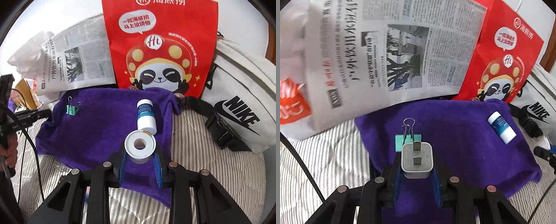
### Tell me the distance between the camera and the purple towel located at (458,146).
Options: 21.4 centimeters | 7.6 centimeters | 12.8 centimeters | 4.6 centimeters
21.4 centimeters

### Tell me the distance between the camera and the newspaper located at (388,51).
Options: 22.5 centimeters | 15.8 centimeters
15.8 centimeters

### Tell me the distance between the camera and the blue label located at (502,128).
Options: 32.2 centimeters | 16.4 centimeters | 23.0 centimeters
23.0 centimeters

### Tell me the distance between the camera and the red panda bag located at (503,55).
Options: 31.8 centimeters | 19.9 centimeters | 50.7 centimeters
19.9 centimeters

